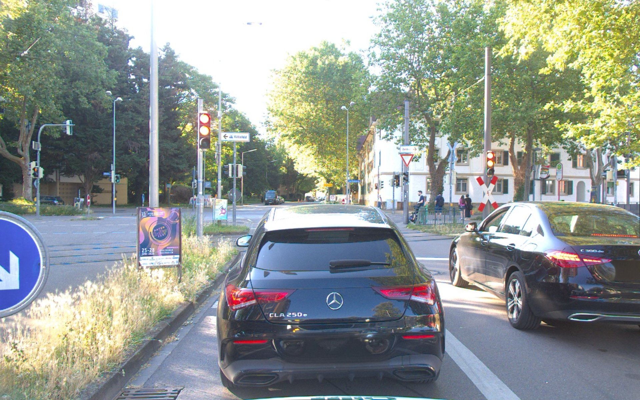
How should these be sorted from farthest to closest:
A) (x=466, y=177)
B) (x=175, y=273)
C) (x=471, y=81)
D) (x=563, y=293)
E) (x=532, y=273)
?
(x=466, y=177) → (x=471, y=81) → (x=175, y=273) → (x=532, y=273) → (x=563, y=293)

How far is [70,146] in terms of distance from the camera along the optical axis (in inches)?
2083

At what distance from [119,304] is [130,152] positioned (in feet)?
181

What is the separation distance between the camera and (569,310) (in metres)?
5.37

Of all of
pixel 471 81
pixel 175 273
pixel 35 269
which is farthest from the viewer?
pixel 471 81

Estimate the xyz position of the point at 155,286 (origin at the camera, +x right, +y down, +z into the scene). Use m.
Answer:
(-2.28, 1.15, 7.25)

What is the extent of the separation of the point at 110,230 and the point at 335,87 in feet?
151

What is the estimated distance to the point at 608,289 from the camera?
5.29m

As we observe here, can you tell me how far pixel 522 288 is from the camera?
6.25 m

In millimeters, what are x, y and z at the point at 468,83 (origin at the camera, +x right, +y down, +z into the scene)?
(9791, -7406, 36893)

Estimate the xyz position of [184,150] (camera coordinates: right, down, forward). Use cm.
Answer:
(-1599, -508, 6134)

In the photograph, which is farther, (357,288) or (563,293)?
(563,293)

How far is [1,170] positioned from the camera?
171 ft

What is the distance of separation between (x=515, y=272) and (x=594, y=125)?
9.96 meters

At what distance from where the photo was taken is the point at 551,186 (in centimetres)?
6146

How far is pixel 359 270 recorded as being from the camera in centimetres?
369

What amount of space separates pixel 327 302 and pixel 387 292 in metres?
0.41

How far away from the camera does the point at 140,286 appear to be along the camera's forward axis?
7303 millimetres

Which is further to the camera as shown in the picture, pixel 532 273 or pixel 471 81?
pixel 471 81

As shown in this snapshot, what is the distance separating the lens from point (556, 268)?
5.60m

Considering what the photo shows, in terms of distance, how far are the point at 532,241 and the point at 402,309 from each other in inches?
123

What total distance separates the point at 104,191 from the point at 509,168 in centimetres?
5009

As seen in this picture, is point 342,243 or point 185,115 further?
point 185,115
